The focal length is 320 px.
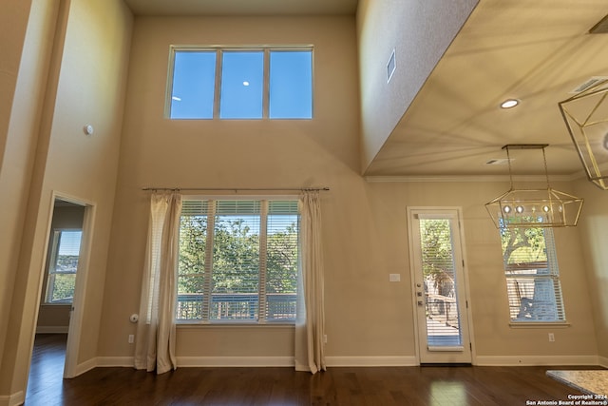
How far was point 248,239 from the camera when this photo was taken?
16.0ft

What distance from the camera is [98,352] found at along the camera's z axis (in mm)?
4500

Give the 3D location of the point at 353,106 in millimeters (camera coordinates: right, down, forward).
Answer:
(815, -1567, 5227)

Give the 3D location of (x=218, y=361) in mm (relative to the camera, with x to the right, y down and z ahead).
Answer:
(-1194, 2227, 4492)

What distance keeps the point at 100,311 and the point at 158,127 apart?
2.87 m

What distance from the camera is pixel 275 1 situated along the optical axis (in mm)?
5289

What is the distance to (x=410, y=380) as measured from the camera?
3.95 meters

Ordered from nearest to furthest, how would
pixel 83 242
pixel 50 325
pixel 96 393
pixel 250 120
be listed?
pixel 96 393, pixel 83 242, pixel 250 120, pixel 50 325

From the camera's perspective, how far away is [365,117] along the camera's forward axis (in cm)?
470

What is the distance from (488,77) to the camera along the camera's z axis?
2281 mm

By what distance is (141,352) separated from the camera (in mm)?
4406

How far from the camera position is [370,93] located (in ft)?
14.4

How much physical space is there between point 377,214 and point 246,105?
279 cm

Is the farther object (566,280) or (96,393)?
(566,280)

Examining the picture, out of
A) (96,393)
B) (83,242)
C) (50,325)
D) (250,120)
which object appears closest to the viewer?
(96,393)

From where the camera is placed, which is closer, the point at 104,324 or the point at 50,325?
the point at 104,324

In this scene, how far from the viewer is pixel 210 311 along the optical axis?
4.66 meters

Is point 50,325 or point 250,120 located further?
point 50,325

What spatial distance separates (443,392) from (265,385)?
6.69 ft

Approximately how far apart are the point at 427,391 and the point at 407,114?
3064mm

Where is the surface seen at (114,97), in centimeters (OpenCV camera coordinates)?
(-293, -163, 495)

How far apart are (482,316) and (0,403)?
18.7 ft

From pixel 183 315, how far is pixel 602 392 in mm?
4579
